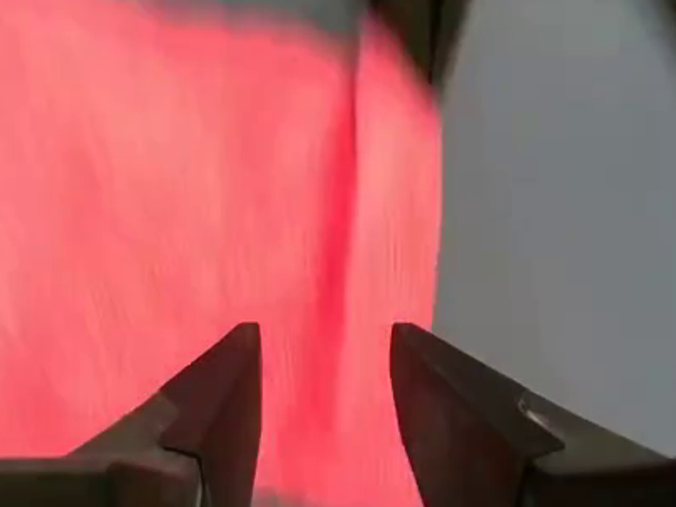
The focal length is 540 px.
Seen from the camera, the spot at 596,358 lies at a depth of 26cm.
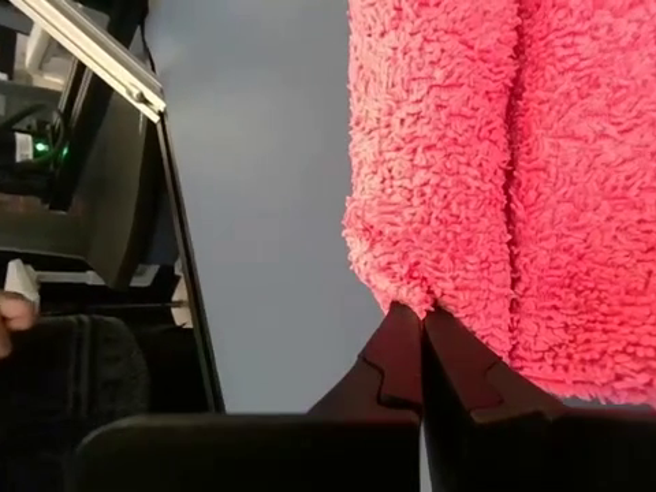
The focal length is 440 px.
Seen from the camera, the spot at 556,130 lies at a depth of 11cm.
